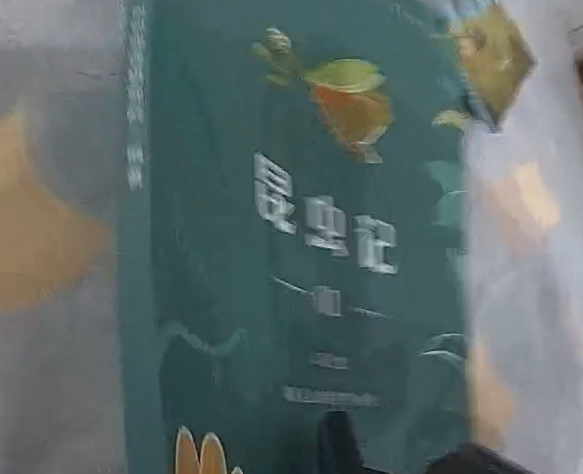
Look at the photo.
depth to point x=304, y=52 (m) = 0.162
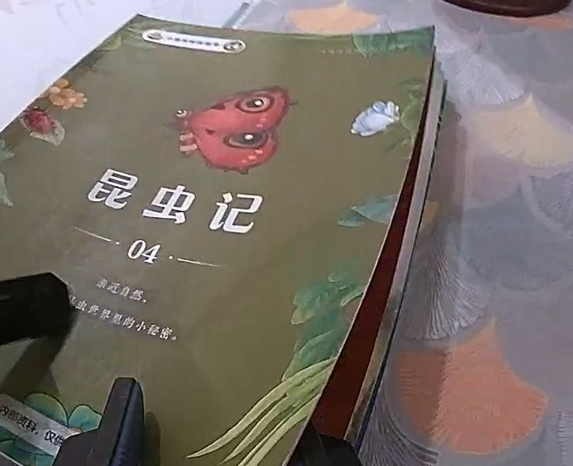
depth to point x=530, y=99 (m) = 0.231
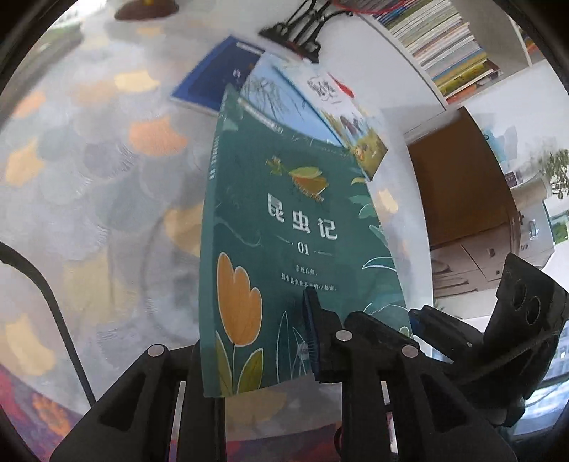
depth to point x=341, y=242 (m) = 0.170
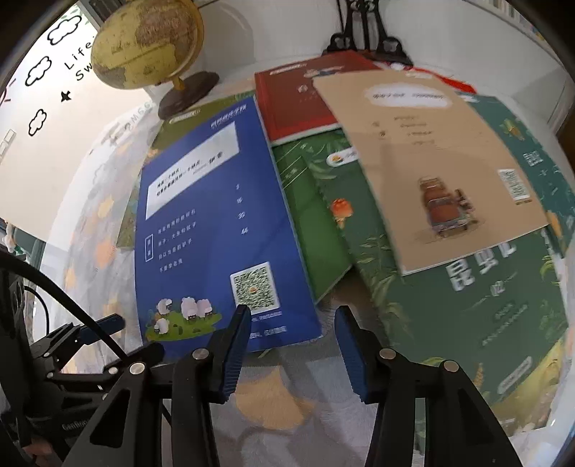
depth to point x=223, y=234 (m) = 0.152
